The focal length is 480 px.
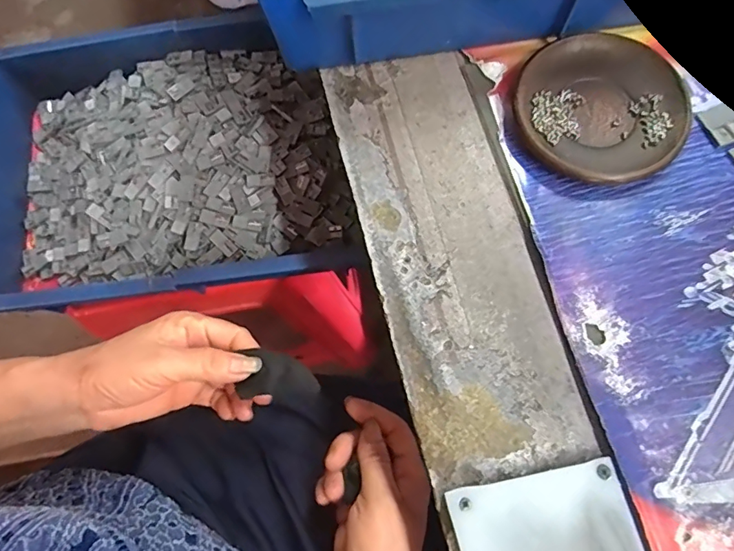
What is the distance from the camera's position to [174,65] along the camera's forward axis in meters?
0.530

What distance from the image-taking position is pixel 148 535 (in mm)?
305

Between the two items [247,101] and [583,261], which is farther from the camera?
[247,101]

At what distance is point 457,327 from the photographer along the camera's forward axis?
0.301 metres

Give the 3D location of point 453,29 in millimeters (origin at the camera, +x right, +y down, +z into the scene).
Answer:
(60, -171, 334)

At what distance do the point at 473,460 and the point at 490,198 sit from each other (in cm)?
16.8

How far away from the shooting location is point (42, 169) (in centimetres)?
54.6

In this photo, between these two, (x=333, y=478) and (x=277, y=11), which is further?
(x=333, y=478)

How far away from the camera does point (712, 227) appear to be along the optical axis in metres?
0.311

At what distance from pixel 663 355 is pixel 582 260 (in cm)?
7.2

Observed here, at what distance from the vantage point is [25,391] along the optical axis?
0.949 ft

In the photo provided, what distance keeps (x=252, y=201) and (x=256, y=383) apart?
8.44 inches

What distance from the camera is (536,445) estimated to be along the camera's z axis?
278 mm

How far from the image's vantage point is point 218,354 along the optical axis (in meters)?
0.317

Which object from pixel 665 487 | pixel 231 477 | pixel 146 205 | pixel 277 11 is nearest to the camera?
pixel 665 487

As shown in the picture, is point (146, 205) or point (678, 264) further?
point (146, 205)

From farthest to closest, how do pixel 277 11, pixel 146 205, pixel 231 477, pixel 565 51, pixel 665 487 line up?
1. pixel 146 205
2. pixel 231 477
3. pixel 565 51
4. pixel 277 11
5. pixel 665 487

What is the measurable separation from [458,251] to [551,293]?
0.064 m

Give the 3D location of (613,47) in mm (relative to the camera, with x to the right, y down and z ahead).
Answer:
(175, -162, 341)

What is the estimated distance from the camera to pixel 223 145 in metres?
0.480

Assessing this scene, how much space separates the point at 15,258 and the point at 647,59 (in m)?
0.625

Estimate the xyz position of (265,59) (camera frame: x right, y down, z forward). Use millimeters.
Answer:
(-114, -242, 536)

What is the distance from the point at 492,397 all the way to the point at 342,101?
9.16 inches
